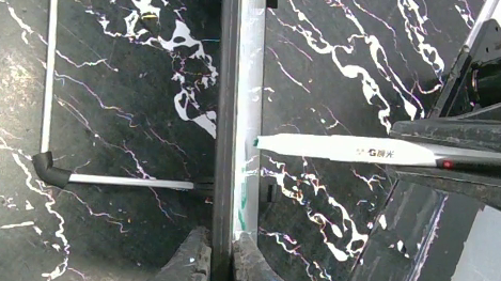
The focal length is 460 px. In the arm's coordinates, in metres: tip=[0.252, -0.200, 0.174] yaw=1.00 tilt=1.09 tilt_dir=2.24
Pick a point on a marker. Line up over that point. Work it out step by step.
Marker: at (341, 147)
Spot straight below the gripper: (85, 237)
Offset right in the image: about 0.051 m
Offset up in the image: about 0.034 m
Image right, in the arm's axes = (cos(yaw), sin(yaw)) = (cos(1.00), sin(1.00)) = (0.540, 0.841)
Image up, in the arm's axes = (-sin(yaw), cos(yaw)) = (-0.841, 0.540)
Move = offset right * image right + offset up * image up = 0.051 * (0.540, 0.841) + 0.034 * (-0.841, 0.540) = (-0.001, 0.061) m
Target = tip + move = (0.252, -0.200) + (-0.001, 0.061) = (0.251, -0.139) m
Length of the move = sqrt((-0.001)^2 + 0.061^2) = 0.061 m
Lined up to begin with (within 0.02 m)? 0.061 >= 0.02, so no
